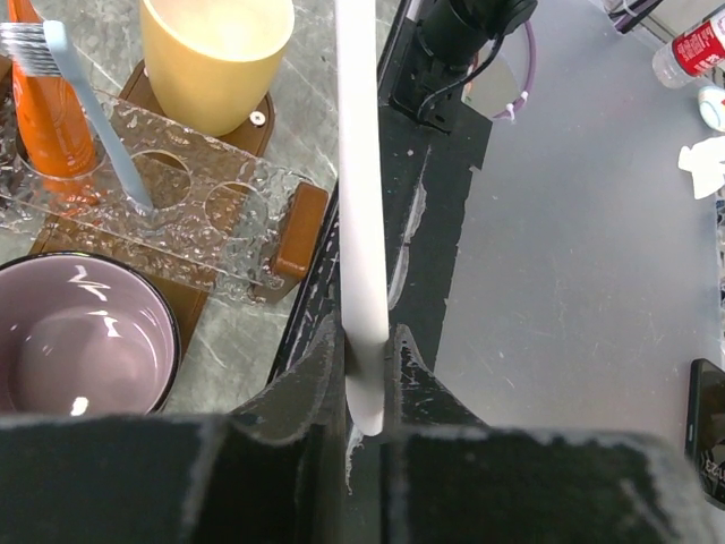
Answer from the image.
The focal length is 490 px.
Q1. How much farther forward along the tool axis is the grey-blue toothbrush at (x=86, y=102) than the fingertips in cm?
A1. About 8.0 cm

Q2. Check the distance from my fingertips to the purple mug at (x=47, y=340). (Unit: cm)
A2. About 21.4 cm

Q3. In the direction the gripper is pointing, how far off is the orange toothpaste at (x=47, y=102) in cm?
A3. About 9.4 cm

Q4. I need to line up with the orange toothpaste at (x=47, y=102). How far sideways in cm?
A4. 13.5 cm left

